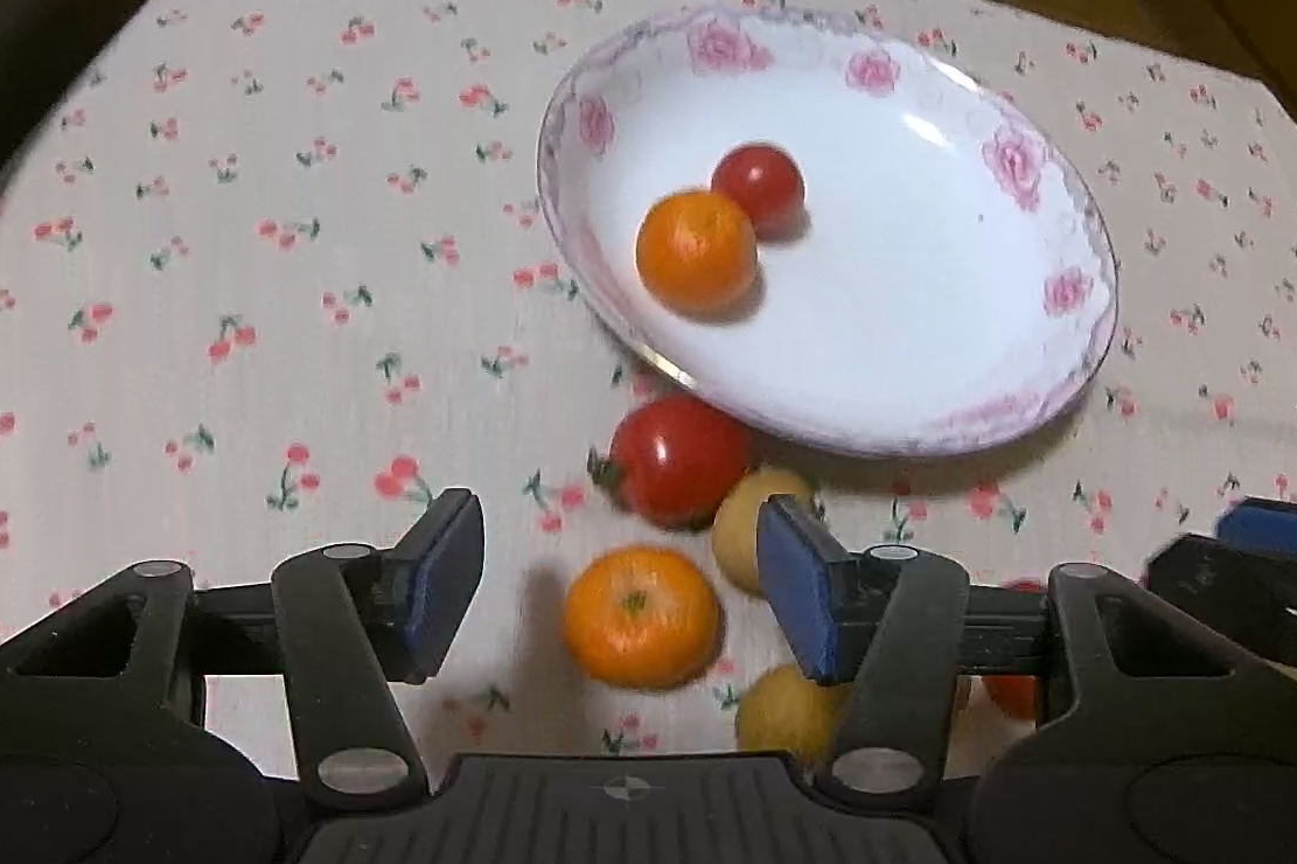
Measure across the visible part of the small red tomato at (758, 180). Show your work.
Actual span ~ 2.9 cm
Endpoints: (731, 153), (797, 220)
Apparent span = sqrt((797 - 731)**2 + (220 - 153)**2) = 94 px
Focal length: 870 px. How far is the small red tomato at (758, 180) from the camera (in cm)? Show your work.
Depth = focal length * actual span / apparent span = 870 * 2.9 / 94 = 26.8 cm
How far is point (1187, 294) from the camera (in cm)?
29.5
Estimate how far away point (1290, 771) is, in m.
0.047
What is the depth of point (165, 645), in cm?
7.6
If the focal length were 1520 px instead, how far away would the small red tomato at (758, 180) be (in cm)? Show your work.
Depth = focal length * actual span / apparent span = 1520 * 2.9 / 94 = 46.9 cm
